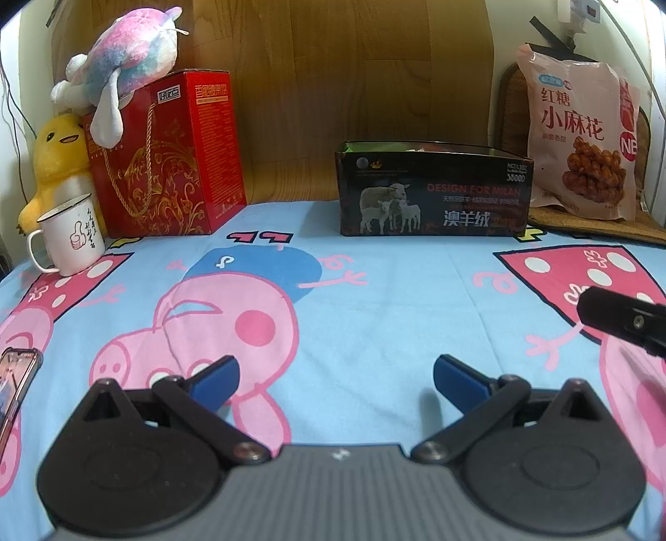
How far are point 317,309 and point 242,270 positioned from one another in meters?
0.089

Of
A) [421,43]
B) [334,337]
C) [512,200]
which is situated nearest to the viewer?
[334,337]

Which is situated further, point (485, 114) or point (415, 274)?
point (485, 114)

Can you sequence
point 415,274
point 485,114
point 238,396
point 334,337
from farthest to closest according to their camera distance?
1. point 485,114
2. point 415,274
3. point 334,337
4. point 238,396

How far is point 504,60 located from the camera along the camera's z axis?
30.8 centimetres

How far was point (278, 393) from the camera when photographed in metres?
0.154

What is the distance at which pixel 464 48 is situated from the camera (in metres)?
0.291

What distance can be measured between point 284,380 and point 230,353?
1.66 inches

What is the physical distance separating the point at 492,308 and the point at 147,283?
11.52 inches

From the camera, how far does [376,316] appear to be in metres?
0.199

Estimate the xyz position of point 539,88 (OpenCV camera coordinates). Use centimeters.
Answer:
(26.0, -25.9, 28.1)

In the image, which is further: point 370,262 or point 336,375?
point 370,262

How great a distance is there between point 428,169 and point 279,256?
15.8 cm

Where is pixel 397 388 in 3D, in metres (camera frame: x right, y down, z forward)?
(0.029, 0.053, 0.152)

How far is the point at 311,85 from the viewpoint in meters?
0.348

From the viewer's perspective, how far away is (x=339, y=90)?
1.153ft

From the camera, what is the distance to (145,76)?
0.825 ft

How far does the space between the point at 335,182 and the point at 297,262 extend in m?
0.215

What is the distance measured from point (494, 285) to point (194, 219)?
1.058 feet

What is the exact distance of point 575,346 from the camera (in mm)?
157

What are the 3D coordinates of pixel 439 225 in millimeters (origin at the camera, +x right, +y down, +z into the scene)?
(98, -59, 291)

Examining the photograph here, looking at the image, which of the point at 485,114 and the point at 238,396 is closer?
the point at 238,396

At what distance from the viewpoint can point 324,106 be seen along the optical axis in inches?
14.48
